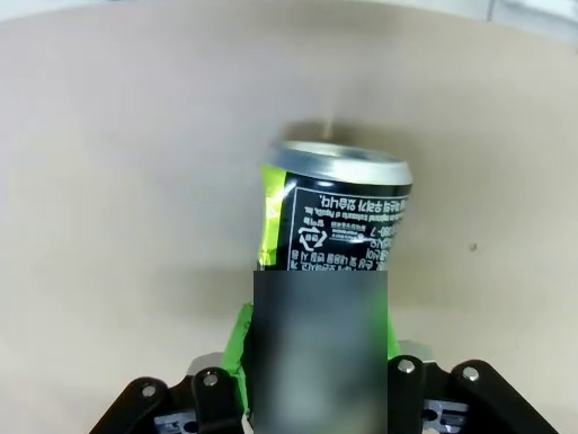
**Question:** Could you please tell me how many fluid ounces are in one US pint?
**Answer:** 16 US fluid ounces

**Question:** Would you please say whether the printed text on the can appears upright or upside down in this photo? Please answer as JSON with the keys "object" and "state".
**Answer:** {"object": "printed text on the can", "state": "upside down"}

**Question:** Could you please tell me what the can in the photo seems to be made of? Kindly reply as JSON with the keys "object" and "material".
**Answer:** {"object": "can", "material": "metal"}

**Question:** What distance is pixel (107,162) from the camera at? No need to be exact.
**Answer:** Approx. 0.15 m

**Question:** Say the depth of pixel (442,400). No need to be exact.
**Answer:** Approx. 0.10 m

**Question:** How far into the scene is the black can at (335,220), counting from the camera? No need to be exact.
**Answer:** Approx. 0.12 m

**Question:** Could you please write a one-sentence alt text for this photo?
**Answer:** A black and lime-green can sits between the green-tipped fingers of a gripper over a plain beige surface, with its lower part blurred out.

